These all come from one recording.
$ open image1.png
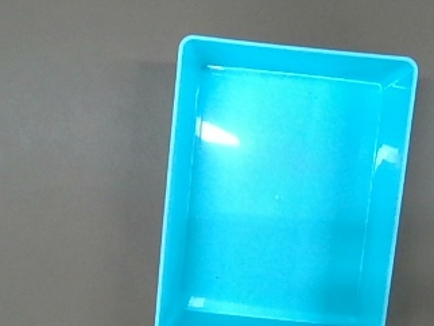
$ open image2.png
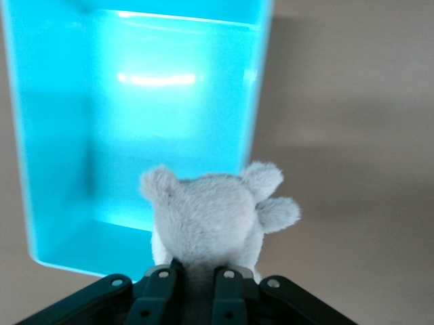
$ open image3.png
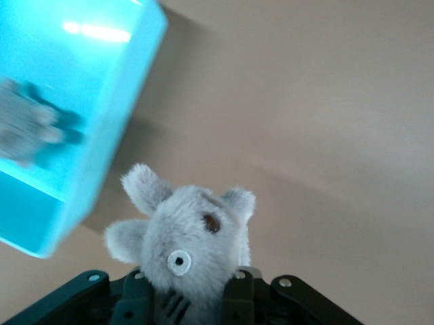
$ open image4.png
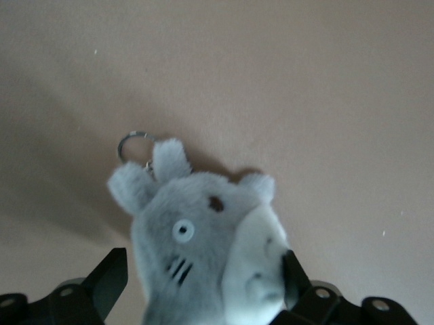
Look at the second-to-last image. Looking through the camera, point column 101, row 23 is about 12.6 in away.
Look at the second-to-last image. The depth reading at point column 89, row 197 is 14.4 in.
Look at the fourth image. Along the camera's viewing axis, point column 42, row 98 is 5.1 in out.
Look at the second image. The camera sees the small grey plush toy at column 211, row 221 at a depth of 5.2 in.
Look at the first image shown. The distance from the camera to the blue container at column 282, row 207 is 24.9 in.
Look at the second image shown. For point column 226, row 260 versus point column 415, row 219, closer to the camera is point column 226, row 260.
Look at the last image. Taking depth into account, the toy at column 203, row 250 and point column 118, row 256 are 1.9 in apart.
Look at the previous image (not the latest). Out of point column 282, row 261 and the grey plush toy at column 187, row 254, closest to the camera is the grey plush toy at column 187, row 254.
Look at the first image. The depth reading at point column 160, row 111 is 25.3 in.
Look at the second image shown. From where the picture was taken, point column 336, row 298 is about 15.6 in away.
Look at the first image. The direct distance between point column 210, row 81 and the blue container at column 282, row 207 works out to 6.8 in.
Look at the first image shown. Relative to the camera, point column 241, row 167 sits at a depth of 25.0 in.
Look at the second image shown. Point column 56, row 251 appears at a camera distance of 13.4 in.
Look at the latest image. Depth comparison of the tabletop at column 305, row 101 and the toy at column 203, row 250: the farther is the tabletop.
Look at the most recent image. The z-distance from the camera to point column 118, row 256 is 5.6 in.
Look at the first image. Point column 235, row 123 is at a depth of 25.1 in.
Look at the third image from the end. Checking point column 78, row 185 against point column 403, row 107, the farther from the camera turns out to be point column 78, row 185.
